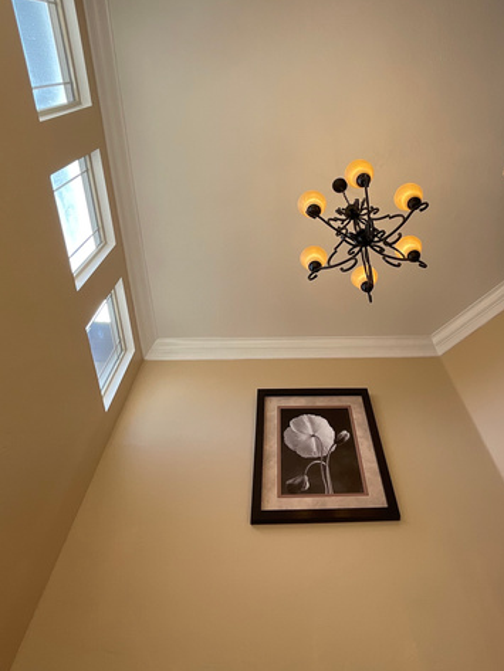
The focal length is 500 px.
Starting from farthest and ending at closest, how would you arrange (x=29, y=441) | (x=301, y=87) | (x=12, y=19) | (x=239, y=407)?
(x=239, y=407), (x=301, y=87), (x=29, y=441), (x=12, y=19)

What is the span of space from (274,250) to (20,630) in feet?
9.57

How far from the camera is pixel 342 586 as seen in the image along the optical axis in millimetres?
3149

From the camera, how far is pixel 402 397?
172 inches

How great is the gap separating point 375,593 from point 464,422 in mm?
1625

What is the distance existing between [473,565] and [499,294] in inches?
89.2

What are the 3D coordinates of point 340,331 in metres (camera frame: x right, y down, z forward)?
(0.86, -0.07, 4.78)

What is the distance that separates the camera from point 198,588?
319cm

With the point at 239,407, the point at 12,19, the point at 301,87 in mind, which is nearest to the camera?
the point at 12,19

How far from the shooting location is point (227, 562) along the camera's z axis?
10.8ft

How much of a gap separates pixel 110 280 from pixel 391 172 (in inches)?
91.7

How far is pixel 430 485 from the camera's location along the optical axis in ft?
12.0

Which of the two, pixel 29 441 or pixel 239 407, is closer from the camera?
pixel 29 441

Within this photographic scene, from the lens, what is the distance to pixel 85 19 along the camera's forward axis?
3.12 meters

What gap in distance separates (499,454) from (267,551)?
1807mm

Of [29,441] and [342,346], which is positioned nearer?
[29,441]

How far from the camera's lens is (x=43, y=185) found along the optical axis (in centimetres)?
278

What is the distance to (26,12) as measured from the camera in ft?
8.82

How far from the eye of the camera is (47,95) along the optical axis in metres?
3.00

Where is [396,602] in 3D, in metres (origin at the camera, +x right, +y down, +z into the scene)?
(0.85, 1.50, 3.05)

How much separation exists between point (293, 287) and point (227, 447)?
4.78 feet

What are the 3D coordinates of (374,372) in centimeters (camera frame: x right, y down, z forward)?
(114, 32, 465)

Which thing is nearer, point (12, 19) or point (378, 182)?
point (12, 19)
